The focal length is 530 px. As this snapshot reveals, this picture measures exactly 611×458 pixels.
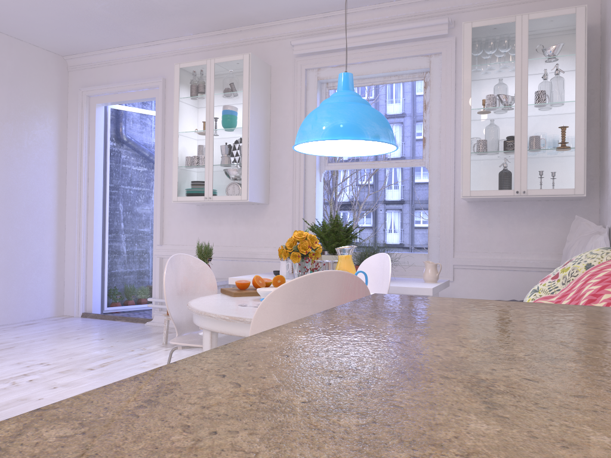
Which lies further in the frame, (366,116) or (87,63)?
(87,63)

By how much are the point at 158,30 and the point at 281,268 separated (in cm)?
284

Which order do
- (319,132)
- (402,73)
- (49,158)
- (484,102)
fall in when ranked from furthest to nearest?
1. (49,158)
2. (402,73)
3. (484,102)
4. (319,132)

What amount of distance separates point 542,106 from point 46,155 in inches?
195

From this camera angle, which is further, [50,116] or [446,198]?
[50,116]

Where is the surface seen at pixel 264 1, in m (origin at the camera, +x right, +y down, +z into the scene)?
(-0.35, -1.94, 4.50)

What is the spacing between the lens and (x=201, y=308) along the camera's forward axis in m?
2.25

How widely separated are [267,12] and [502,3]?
198cm

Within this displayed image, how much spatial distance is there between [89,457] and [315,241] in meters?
2.50

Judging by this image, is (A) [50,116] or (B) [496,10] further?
(A) [50,116]

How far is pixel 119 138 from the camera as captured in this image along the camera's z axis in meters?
6.21

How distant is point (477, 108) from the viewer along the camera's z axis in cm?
388

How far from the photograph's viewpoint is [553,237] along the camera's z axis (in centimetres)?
402

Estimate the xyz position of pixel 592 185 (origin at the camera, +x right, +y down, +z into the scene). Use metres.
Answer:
(2.13, -0.33, 3.92)

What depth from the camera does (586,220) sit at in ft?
12.2

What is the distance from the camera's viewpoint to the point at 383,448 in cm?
25

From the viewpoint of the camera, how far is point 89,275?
19.4 ft

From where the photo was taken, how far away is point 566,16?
3.65 meters

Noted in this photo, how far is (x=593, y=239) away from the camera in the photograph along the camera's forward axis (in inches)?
139

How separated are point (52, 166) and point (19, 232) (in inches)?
32.8

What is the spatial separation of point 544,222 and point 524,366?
13.1 ft

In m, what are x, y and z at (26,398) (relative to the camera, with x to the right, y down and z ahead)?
(-1.58, 0.96, 2.99)

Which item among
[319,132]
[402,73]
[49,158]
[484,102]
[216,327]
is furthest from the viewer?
[49,158]
